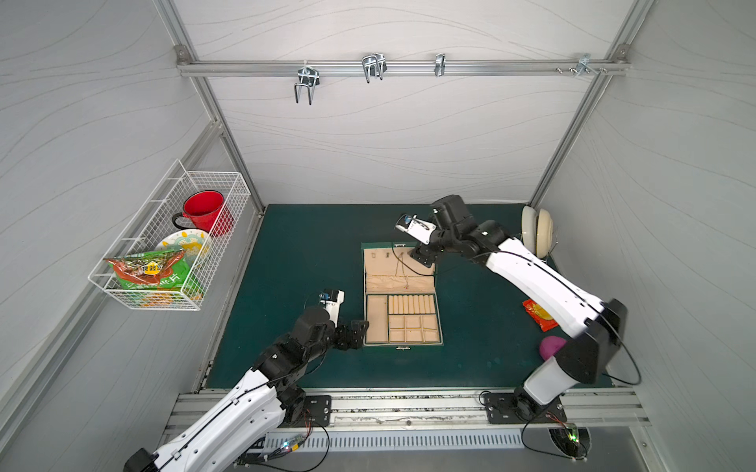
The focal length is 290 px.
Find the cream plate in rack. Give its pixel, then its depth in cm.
(544, 223), 95.1 cm
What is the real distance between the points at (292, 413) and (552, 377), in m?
0.559
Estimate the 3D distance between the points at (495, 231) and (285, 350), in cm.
48.7
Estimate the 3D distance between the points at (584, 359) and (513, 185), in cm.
87.6
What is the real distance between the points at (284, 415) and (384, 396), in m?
0.271
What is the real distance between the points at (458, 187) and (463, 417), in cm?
81.6
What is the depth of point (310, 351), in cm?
62.7
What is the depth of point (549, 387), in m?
0.589
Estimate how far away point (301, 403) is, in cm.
66.7
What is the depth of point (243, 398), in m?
0.508
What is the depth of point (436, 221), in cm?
62.3
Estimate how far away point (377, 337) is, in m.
0.826
